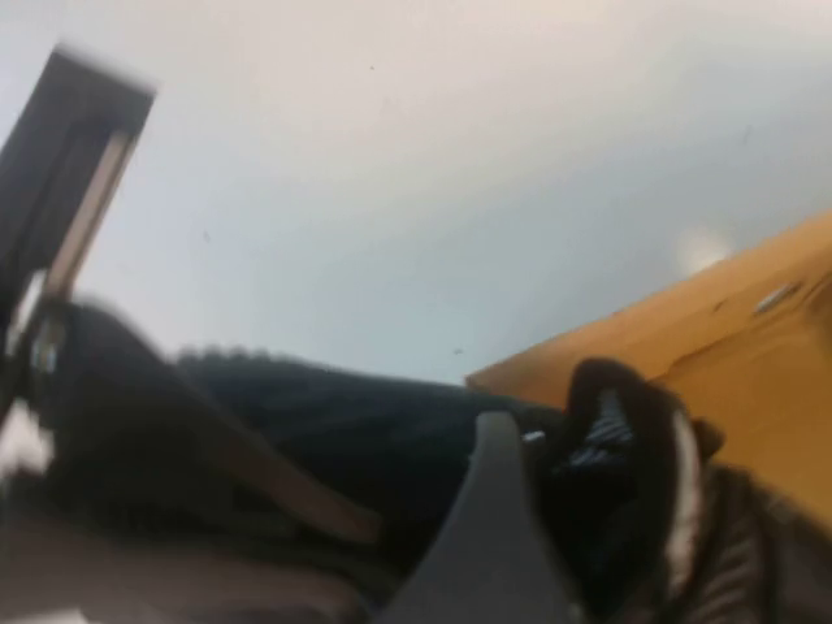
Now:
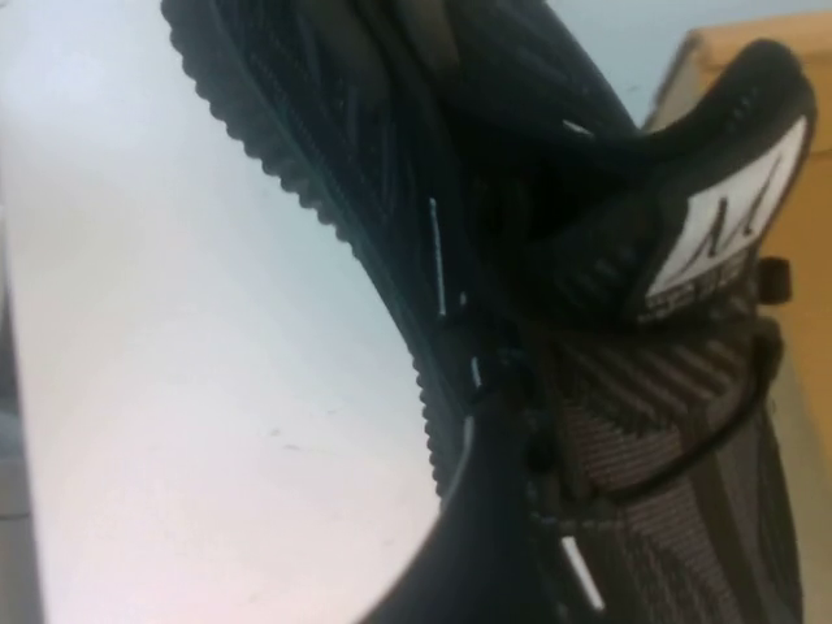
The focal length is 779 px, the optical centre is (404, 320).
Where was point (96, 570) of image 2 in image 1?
out of view
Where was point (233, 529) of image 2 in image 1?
out of view
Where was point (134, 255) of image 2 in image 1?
out of view
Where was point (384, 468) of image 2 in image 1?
out of view
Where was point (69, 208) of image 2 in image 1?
out of view
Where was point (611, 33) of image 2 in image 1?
[424, 289]
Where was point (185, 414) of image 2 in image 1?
out of view
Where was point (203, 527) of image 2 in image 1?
out of view
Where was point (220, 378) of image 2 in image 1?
out of view
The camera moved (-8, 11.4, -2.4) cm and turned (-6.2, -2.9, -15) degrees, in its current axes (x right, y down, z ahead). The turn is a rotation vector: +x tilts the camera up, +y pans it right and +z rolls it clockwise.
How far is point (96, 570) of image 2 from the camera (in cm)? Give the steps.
Match in image 1: out of view, so can't triangulate
Estimated depth ≈ 38.8 cm
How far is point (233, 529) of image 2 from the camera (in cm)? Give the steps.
Match in image 1: out of view, so can't triangulate
Estimated depth ≈ 39.2 cm
